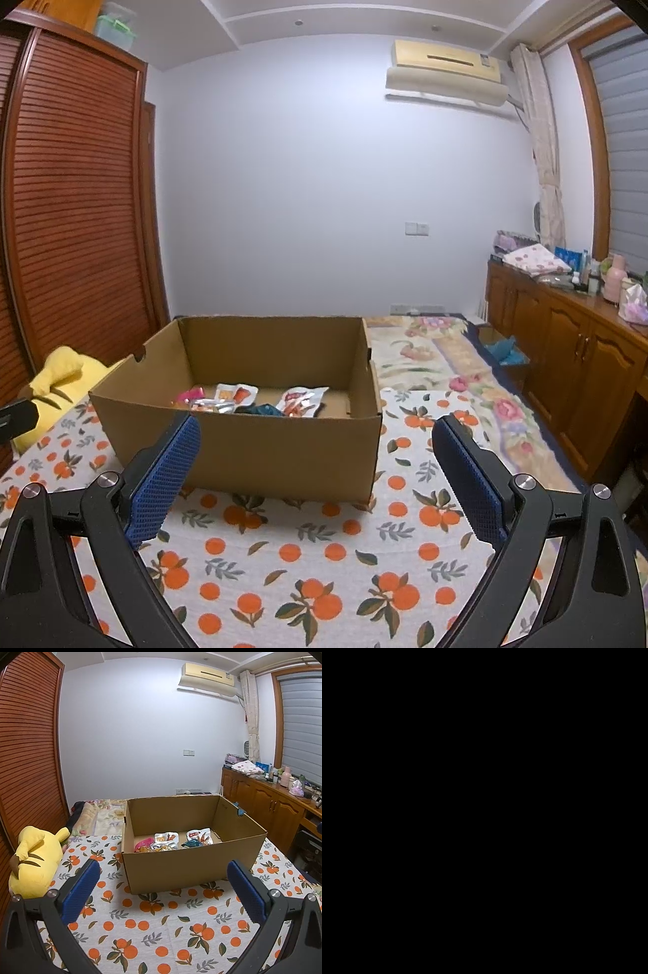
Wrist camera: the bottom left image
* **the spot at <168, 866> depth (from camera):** 9.8 in.
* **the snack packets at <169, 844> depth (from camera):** 15.6 in.
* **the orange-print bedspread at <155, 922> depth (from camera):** 8.9 in.
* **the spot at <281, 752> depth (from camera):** 54.7 in.
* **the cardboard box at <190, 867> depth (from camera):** 10.4 in.
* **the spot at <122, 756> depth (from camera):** 75.7 in.
